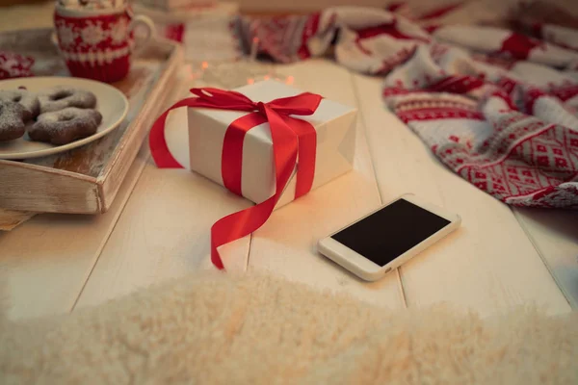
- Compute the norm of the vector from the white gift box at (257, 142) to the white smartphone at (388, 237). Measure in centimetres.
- Just about 15.6 cm.
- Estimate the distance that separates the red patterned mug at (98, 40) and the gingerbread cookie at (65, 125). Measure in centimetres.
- Around 21.9 cm.
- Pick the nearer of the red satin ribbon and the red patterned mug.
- The red satin ribbon is closer.
